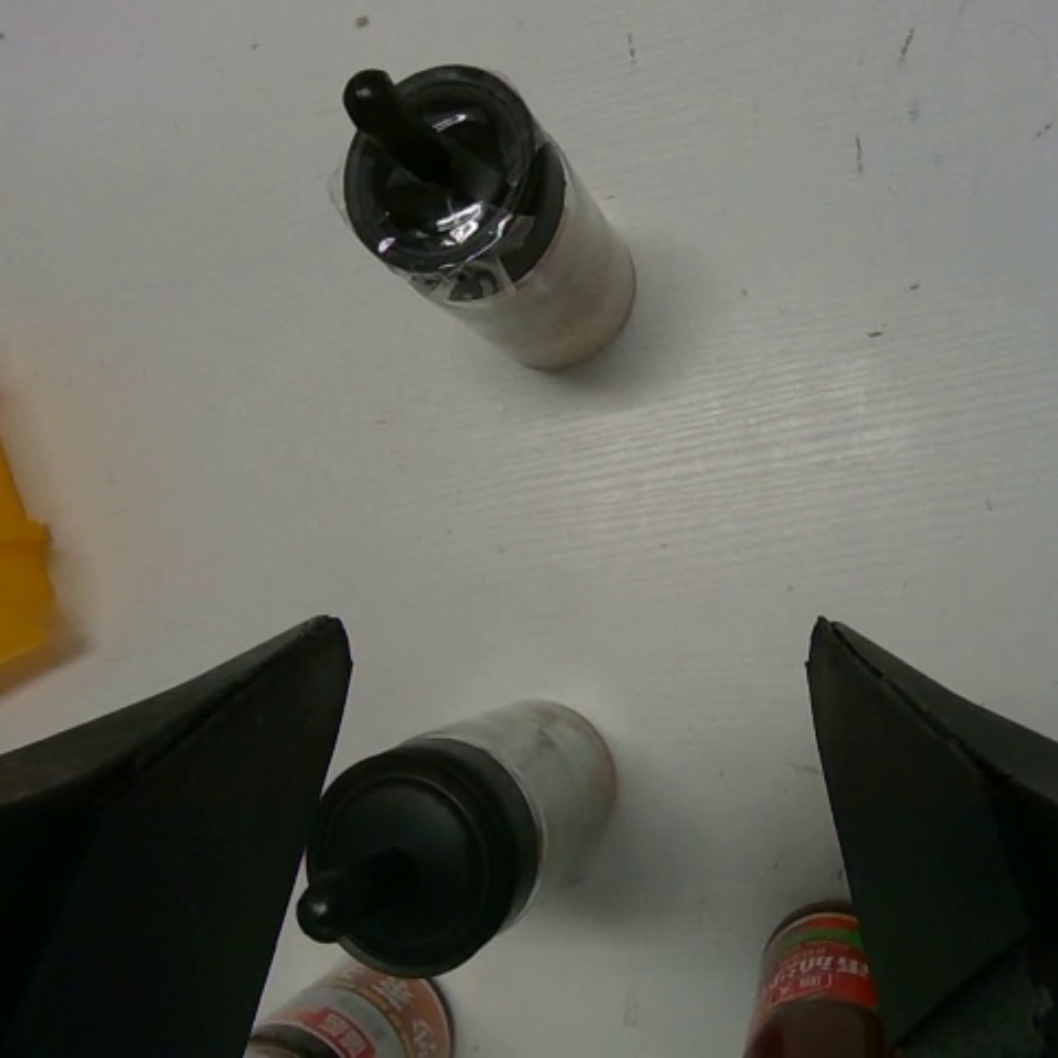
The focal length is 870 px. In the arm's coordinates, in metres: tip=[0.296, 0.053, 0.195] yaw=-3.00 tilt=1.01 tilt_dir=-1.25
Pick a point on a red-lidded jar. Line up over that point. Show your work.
Red-lidded jar: at (816, 1008)
Where the gripper would land: (729, 632)
Gap right in the picture ≈ 0.035 m
Gap up in the picture ≈ -0.100 m
Picture right, in the arm's axes = (cos(yaw), sin(yaw)) = (cos(-3.00), sin(-3.00)) = (-0.990, -0.141)
Picture up, in the arm's axes = (-sin(yaw), cos(yaw)) = (0.141, -0.990)
Move = gap right · picture right + gap up · picture up = 0.035 · (-0.990, -0.141) + (-0.100) · (0.141, -0.990) = (-0.049, 0.094) m
New position = tip + move = (0.296, 0.053) + (-0.049, 0.094) = (0.247, 0.147) m
Length of the move = √((-0.049)² + 0.094²) = 0.106 m
Lined up to begin with (within 0.02 m)? 0.106 ≥ 0.02, so no
